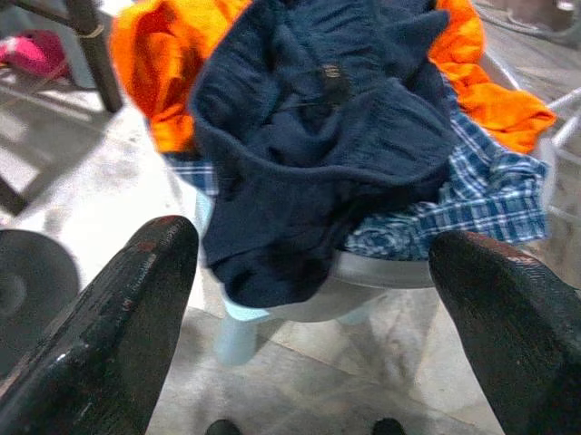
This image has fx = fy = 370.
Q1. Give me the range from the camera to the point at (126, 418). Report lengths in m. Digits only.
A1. 0.065

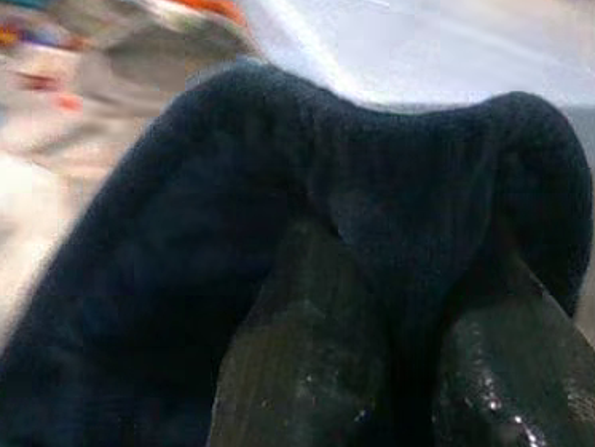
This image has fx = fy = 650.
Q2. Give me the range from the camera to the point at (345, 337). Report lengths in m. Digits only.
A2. 0.064

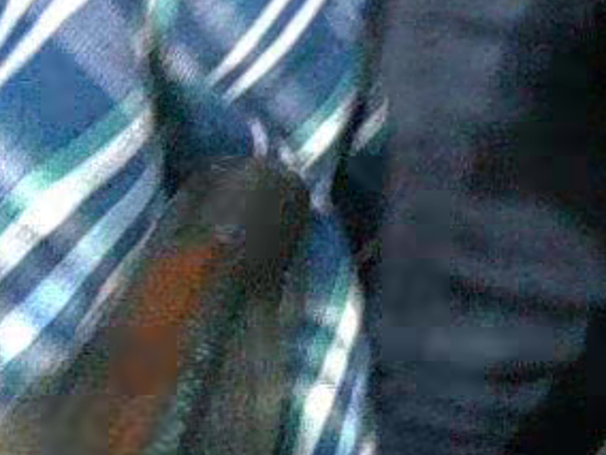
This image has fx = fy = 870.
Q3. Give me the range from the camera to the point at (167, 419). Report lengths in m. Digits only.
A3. 0.064

